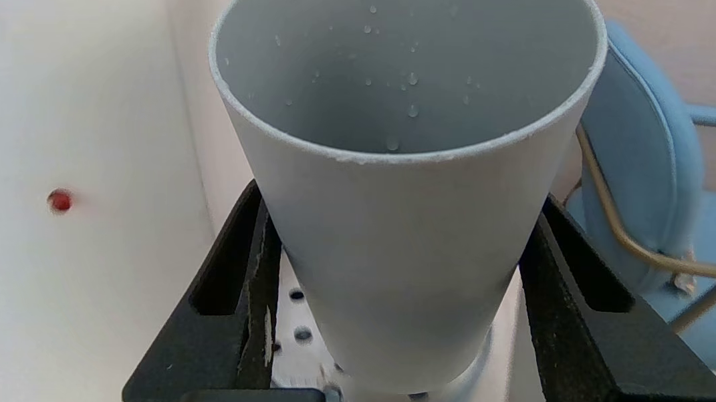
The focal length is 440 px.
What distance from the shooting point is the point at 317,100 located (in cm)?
13.5

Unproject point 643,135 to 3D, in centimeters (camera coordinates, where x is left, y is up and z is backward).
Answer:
(-38.9, 9.0, -59.4)

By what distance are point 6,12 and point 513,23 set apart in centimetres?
13.8

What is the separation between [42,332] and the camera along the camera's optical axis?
7.73 inches

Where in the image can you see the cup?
[389,278]

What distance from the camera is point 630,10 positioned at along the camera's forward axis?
101.5 centimetres

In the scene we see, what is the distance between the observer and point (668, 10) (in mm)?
998

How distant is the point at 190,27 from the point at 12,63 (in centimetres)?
5.4

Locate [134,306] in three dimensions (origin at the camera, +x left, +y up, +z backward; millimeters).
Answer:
(100, -47, -195)

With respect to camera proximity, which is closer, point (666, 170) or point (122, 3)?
point (122, 3)

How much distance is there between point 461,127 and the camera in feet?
0.46

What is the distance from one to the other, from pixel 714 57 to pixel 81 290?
1.33 metres

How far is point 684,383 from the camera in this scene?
0.07 meters

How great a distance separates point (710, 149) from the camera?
105.1cm

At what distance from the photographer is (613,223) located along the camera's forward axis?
2.168ft

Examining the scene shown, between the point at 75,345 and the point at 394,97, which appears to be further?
the point at 75,345

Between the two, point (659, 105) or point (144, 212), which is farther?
point (659, 105)

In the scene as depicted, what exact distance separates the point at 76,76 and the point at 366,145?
9.5 cm
